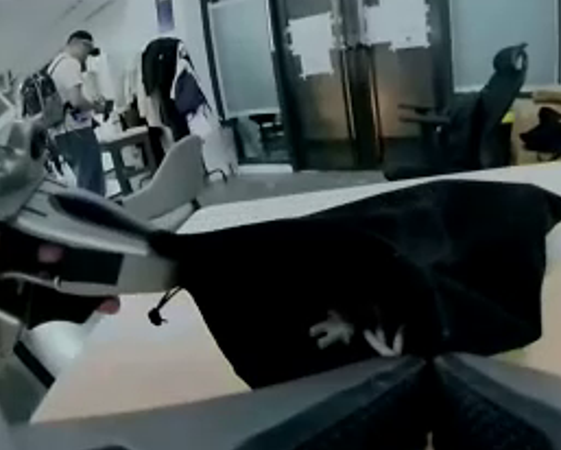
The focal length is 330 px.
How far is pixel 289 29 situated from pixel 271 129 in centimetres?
108.4

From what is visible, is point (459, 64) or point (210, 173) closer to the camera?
point (459, 64)

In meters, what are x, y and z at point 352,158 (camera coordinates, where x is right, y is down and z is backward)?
(0.657, -0.633, -3.112)

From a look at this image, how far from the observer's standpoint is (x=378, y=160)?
2963mm

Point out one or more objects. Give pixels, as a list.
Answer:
- bag (367, 271)

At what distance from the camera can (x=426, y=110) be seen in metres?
1.75

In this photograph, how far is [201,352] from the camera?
310 mm

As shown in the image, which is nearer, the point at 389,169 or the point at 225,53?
the point at 389,169

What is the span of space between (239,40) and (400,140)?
6.603 feet

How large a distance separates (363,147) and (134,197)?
7.082 ft

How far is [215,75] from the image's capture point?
12.115 feet

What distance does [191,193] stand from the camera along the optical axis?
1618 millimetres

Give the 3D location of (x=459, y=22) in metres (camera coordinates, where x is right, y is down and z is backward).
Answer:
(1.262, -1.610, -2.038)

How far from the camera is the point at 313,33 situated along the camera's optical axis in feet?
9.17

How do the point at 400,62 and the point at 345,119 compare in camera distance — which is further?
the point at 345,119

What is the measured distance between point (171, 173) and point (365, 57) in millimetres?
2003

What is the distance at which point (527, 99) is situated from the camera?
1.66 m

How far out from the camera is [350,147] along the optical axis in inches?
121.13
